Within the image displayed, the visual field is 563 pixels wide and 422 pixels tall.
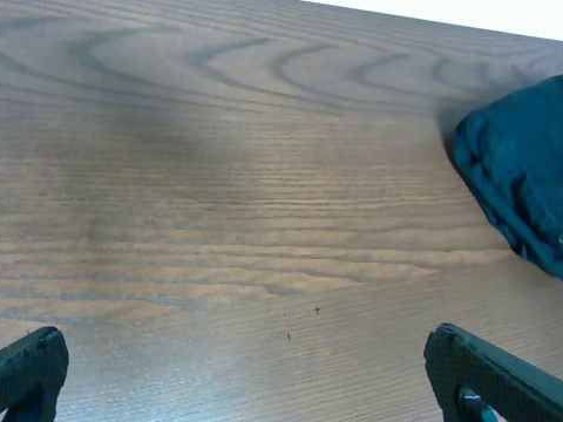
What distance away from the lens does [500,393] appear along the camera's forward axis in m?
0.073

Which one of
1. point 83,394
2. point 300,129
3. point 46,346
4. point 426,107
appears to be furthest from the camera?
point 426,107

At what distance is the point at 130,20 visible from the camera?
0.372m

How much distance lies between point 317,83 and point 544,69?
0.447 meters

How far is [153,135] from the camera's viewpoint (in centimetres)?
34.8

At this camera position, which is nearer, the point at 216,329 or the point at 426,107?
the point at 216,329

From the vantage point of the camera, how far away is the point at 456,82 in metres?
0.553

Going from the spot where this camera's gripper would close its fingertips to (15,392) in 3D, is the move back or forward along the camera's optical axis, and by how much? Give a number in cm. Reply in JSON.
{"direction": "back", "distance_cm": 2.5}

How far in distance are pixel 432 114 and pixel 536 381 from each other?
49.2cm

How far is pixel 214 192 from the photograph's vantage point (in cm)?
35.6

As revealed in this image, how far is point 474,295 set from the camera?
45.1 centimetres

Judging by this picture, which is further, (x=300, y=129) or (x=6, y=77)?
(x=300, y=129)

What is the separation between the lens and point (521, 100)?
49.1cm

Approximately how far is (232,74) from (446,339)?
0.370 m

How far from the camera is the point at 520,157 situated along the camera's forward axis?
0.469 metres

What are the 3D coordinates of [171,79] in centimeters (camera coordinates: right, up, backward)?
(-11.0, 13.2, -37.3)

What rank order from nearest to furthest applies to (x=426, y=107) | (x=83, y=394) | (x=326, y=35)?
(x=83, y=394) → (x=326, y=35) → (x=426, y=107)

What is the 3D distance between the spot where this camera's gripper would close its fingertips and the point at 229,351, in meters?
0.244

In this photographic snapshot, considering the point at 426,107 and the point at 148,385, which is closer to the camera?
the point at 148,385

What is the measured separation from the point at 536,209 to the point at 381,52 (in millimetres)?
267

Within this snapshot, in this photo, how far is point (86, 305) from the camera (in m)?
0.285

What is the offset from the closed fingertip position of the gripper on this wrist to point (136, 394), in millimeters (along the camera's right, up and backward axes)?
(-102, -108, -188)

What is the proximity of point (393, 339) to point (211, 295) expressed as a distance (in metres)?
0.191

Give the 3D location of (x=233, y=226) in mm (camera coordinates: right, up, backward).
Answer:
(-45, -15, -355)

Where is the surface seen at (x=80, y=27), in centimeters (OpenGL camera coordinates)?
(-19.4, 17.7, -34.8)

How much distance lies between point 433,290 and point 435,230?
0.232 ft

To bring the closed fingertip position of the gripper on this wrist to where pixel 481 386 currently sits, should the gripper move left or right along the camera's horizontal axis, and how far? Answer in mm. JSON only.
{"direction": "right", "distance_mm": 48}
